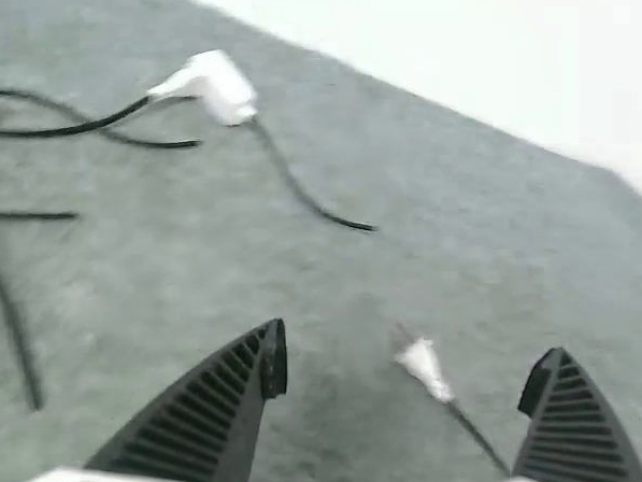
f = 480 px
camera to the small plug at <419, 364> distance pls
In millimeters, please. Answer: 313 mm
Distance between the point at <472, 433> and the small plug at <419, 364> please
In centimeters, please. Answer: 5.2 cm
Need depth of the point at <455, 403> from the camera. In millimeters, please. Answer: 309 mm
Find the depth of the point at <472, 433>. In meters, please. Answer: 0.303 m
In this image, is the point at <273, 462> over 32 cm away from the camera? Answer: No
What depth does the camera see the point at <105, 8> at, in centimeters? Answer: 37.9 cm
